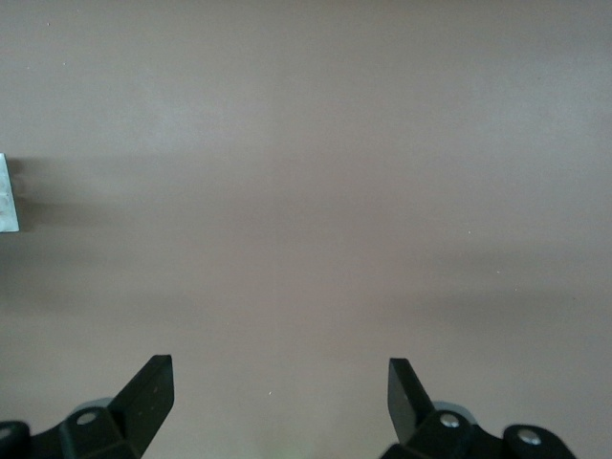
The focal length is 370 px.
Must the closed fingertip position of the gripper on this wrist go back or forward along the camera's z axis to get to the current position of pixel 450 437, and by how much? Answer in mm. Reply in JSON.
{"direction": "back", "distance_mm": 67}

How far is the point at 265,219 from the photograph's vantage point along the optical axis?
1.927 feet

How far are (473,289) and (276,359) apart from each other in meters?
0.34

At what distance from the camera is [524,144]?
0.54 m

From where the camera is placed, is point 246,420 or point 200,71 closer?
point 200,71

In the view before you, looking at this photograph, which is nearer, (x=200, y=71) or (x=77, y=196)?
(x=200, y=71)

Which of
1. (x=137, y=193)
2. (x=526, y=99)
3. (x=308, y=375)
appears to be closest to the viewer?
(x=526, y=99)

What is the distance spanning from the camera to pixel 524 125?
540mm

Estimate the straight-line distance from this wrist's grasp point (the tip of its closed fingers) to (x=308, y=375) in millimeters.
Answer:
504

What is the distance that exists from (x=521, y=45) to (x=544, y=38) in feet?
0.10

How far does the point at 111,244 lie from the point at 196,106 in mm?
268

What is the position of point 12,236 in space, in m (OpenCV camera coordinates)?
(-0.499, 0.010, 0.619)

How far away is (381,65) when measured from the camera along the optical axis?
21.15 inches

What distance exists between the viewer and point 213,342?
63.1cm

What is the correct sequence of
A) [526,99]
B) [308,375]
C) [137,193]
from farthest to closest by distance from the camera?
[308,375], [137,193], [526,99]

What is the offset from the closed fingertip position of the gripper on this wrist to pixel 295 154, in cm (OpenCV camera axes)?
(-0.8, -17.7, 40.3)

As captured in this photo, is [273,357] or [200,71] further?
[273,357]

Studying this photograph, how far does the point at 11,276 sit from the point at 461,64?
0.81 metres

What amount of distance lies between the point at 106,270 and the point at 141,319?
102mm

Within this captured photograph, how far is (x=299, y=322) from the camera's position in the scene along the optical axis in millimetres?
615

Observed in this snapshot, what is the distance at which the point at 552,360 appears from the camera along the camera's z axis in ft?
1.97

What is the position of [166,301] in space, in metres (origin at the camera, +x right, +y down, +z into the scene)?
(-0.239, 0.119, 0.623)

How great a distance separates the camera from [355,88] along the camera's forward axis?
0.55 meters

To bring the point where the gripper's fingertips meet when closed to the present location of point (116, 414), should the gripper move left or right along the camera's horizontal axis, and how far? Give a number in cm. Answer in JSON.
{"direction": "left", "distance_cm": 4.9}

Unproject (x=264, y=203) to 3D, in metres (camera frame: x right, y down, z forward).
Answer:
(-0.069, -0.044, 0.583)

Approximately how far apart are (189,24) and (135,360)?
55.9cm

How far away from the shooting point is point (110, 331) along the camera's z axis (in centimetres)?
63.9
